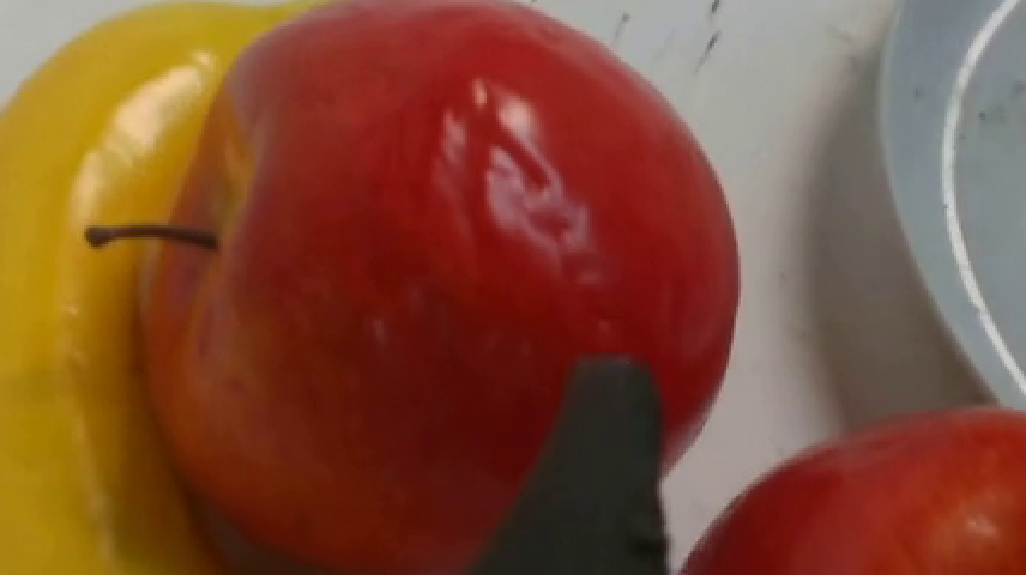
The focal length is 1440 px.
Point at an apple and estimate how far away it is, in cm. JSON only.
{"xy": [444, 202], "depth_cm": 16.2}
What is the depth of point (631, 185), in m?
0.173
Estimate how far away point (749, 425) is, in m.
0.223
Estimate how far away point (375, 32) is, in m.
0.179
